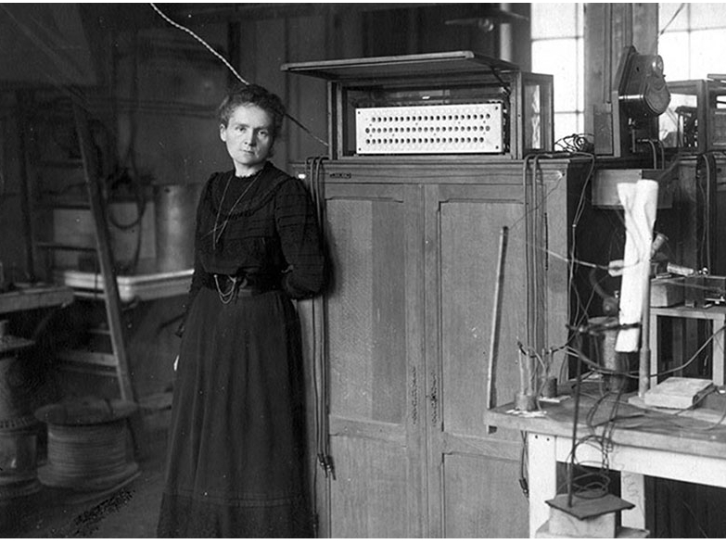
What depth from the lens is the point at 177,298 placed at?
805 cm

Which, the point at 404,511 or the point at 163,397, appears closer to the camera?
the point at 404,511

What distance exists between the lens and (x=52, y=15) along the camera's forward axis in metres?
7.07

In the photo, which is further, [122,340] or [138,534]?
[122,340]

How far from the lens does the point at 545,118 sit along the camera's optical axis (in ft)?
14.4

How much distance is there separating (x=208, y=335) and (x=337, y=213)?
2.29 feet

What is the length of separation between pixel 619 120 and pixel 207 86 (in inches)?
190

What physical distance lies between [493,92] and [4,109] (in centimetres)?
394

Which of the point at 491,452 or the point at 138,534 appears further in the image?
the point at 138,534

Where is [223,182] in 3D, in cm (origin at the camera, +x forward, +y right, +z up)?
(441, -54, 35)

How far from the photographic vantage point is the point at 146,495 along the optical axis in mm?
6022

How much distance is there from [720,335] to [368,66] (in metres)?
1.48

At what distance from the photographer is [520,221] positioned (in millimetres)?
3892

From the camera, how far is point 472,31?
9558 mm

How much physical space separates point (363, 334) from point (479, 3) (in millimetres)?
5725

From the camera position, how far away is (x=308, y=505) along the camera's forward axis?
14.7ft

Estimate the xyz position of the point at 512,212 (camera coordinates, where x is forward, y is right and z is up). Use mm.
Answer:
(3909, 510, 203)

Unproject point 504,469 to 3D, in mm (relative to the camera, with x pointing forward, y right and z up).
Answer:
(4051, 503, -700)

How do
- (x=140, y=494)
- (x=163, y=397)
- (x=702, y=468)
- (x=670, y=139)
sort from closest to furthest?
1. (x=702, y=468)
2. (x=670, y=139)
3. (x=140, y=494)
4. (x=163, y=397)

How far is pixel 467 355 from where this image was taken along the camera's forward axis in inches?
160

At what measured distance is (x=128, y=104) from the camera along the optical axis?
7.78 metres

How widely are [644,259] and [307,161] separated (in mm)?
1475

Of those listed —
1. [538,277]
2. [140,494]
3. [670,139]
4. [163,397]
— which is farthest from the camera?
[163,397]
